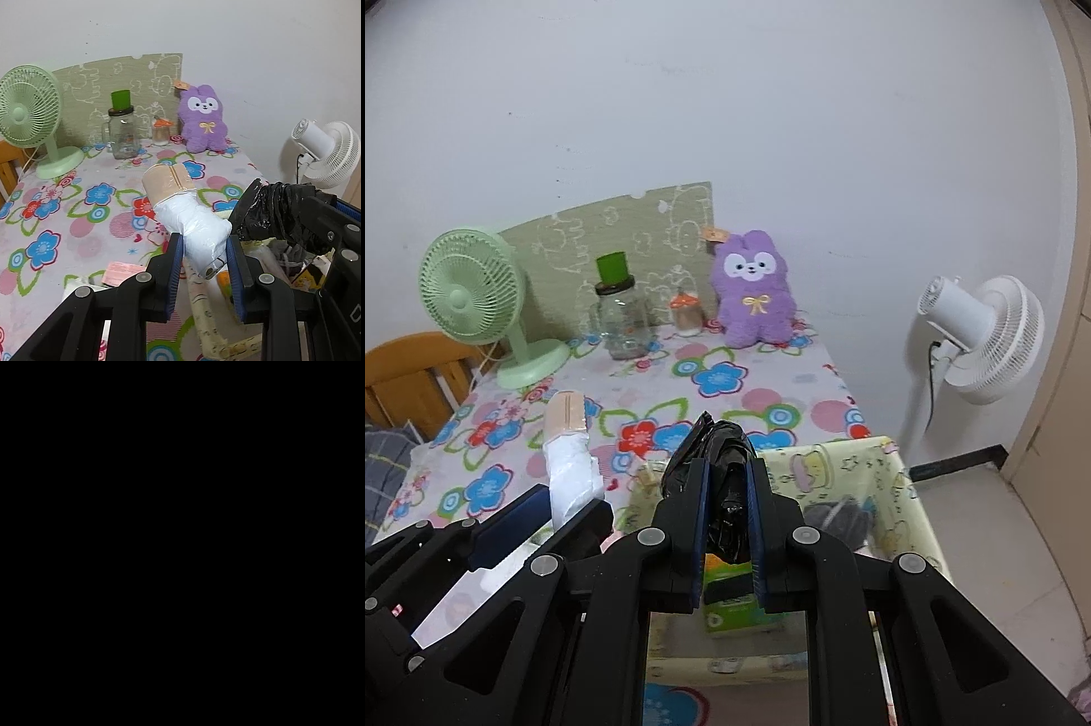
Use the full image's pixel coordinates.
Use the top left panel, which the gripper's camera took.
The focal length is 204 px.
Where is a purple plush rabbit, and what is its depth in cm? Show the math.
Pixel: (204, 121)
Endpoints: (182, 123), (222, 116)
Size in the image = sqrt((222 - 182)^2 + (123 - 116)^2) = 41 px
Real size ≈ 12.1 cm
Distance = focal length * real size / size in the image = 204 * 12.1 / 41 = 60.2 cm
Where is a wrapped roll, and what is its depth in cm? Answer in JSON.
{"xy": [190, 220], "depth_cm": 12.2}
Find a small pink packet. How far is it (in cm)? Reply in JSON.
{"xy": [120, 273], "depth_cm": 25.7}
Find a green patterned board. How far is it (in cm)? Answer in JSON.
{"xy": [134, 78], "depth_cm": 54.3}
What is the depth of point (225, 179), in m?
0.473
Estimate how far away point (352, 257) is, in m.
0.052
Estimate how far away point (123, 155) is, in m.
0.530
